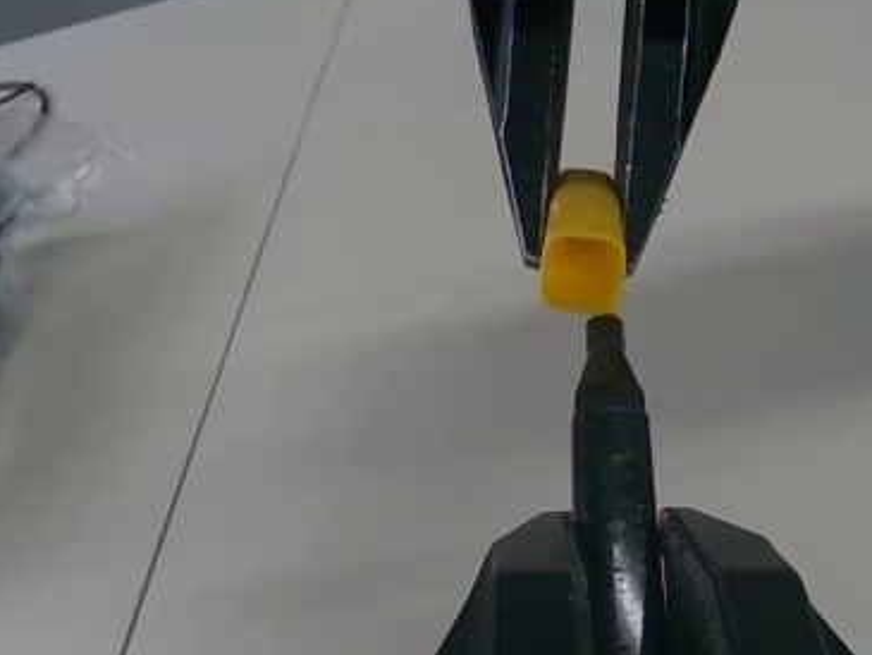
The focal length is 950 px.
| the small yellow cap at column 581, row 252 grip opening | 1.0 cm. |
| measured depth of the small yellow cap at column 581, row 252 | 12.3 cm. |
